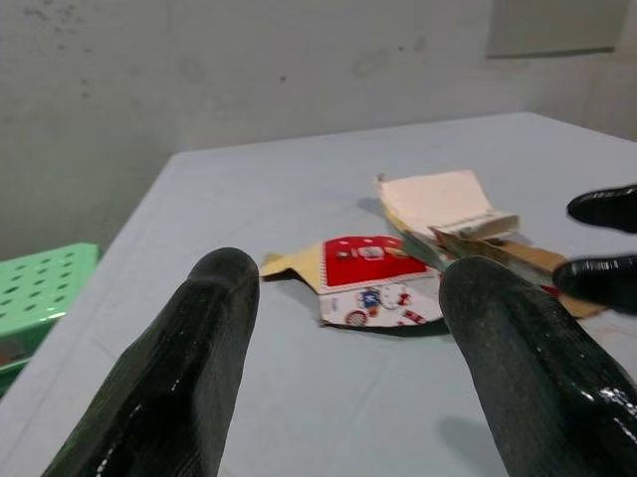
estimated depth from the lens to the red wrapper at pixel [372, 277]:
11.9in.
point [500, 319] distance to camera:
3.0in.
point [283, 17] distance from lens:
32.3in.
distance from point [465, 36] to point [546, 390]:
37.4in.
